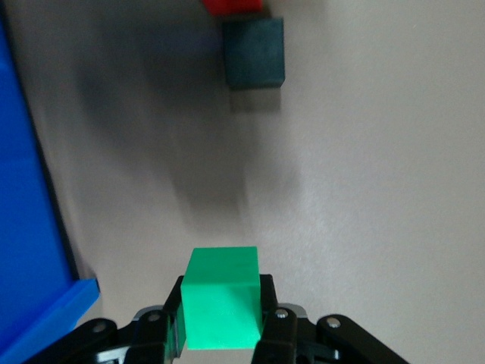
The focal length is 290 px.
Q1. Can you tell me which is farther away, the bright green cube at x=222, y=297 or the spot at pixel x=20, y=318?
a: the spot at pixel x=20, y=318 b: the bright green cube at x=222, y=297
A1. a

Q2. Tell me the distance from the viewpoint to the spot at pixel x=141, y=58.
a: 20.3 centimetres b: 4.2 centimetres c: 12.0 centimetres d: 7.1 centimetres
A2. a

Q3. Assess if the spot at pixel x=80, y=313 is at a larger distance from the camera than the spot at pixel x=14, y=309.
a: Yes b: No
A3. a

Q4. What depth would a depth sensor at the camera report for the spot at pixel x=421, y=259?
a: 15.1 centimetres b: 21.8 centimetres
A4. b

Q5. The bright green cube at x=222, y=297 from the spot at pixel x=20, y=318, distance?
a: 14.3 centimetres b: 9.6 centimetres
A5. a

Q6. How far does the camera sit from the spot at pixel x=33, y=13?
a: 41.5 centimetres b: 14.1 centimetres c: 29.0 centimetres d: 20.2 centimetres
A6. d

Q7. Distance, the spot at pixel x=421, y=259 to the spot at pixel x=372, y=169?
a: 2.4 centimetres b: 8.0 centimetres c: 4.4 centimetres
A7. b

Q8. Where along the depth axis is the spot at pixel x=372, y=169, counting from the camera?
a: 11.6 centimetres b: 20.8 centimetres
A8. b

